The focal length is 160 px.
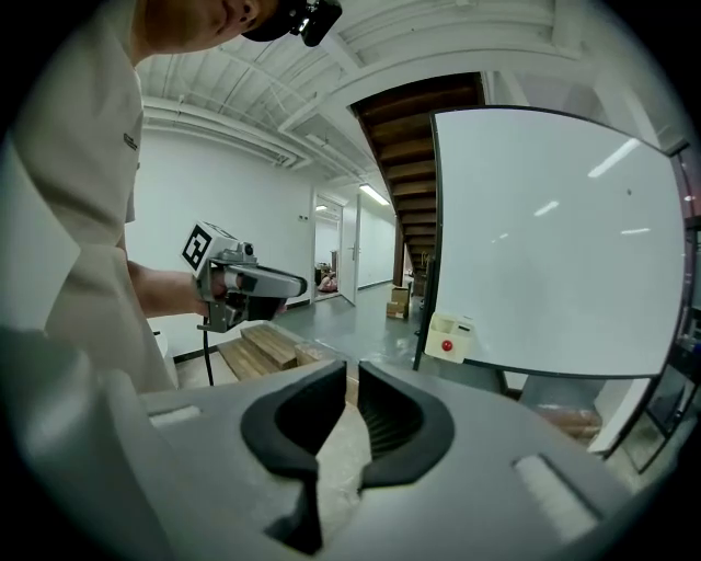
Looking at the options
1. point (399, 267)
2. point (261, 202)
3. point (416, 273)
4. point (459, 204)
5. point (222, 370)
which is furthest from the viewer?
point (416, 273)

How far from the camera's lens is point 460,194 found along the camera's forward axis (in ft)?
1.407

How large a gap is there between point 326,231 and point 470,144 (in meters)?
3.379

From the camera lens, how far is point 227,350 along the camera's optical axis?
5.022 ft

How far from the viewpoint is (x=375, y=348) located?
151.1 centimetres

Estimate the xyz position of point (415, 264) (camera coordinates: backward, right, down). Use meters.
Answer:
(-3.289, 1.325, -0.280)

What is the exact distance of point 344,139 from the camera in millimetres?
1922

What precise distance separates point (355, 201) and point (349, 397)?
289.3 centimetres

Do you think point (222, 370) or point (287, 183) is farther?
point (287, 183)

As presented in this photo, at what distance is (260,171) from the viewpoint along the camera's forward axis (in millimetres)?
1871

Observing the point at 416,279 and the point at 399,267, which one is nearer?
the point at 399,267

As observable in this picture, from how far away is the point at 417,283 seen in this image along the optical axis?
3528 mm

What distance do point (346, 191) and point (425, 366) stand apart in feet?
11.684

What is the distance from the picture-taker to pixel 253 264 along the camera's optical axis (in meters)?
0.259

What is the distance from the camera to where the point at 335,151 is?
77.01 inches

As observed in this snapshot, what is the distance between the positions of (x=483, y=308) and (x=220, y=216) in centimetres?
237.2

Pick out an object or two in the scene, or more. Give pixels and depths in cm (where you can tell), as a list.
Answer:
- whiteboard (548,253)
- cream box (449,336): 39.3 cm

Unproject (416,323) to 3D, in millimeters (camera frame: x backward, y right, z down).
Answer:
(-2108, 879, 617)
